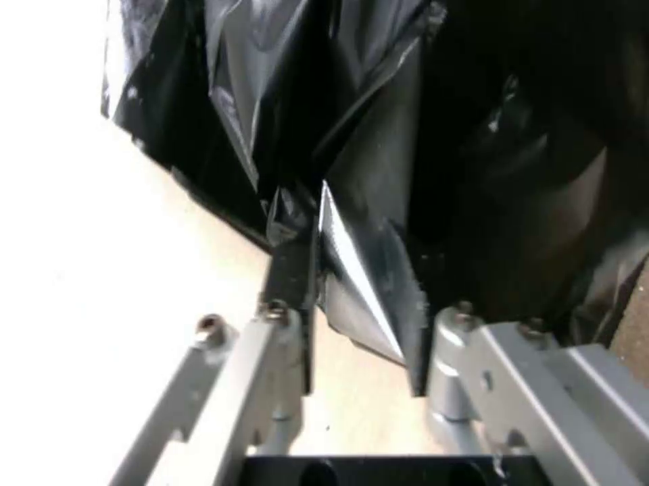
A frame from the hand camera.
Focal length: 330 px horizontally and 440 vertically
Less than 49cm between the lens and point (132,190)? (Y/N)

Y

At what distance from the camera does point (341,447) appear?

39.7cm

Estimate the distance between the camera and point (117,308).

26.7cm

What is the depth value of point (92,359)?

26.7cm

